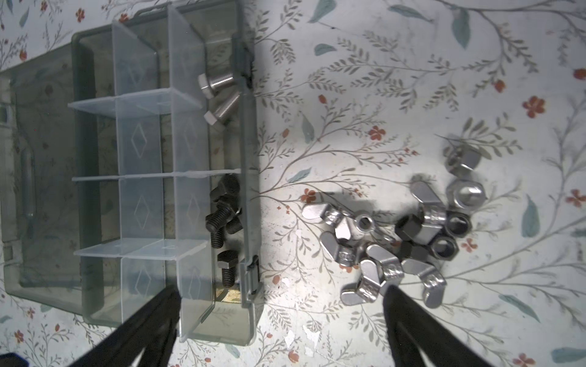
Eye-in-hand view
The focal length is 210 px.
1. checking depth order, the surface at <485, 167> or the surface at <394, 335> nearer the camera?
The surface at <394, 335>.
2. Estimate the extra distance from the camera to the surface at <41, 229> compared with the surface at <406, 135>.
10.4 cm.
3. What's the depth to the surface at <111, 81>?
27.5 cm.
4. Compare the surface at <64, 327> with the surface at <121, 200>: which one is closer to the camera?
The surface at <121, 200>.
5. The surface at <394, 335> to the surface at <121, 200>, how far?
24.0 cm.
